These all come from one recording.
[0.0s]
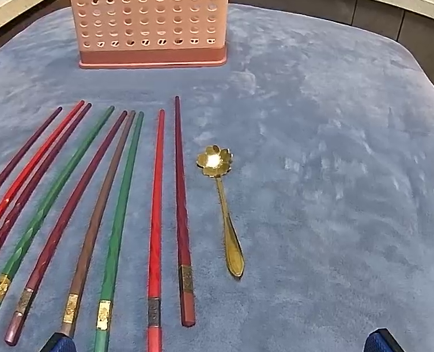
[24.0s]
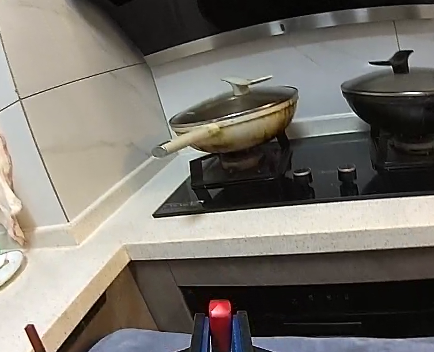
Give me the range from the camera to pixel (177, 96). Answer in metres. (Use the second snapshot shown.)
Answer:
1.202
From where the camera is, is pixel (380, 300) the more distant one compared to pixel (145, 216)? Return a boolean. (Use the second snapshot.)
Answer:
false
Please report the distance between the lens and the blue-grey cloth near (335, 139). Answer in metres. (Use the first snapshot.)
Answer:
0.329
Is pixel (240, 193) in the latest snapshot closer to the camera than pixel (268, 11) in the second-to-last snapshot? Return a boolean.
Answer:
false
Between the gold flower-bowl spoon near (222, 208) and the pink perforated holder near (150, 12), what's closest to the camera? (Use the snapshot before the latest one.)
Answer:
gold flower-bowl spoon
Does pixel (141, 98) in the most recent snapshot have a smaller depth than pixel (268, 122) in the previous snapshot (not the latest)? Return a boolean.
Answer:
false
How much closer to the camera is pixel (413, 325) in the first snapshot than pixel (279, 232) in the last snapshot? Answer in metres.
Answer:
0.399
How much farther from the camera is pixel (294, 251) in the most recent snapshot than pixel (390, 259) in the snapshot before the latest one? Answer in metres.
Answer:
0.356
